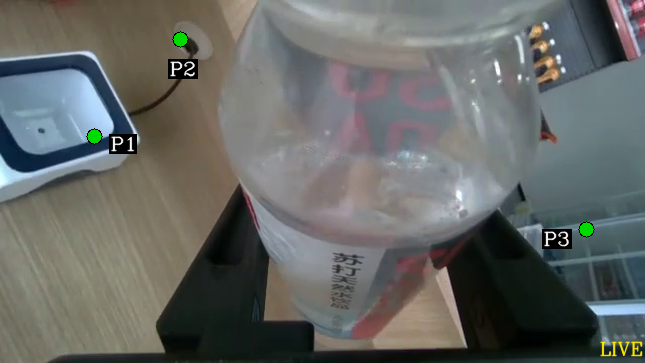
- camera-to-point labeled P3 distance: 2932 millimetres
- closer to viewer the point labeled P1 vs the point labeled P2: the point labeled P1
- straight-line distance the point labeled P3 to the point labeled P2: 3635 millimetres
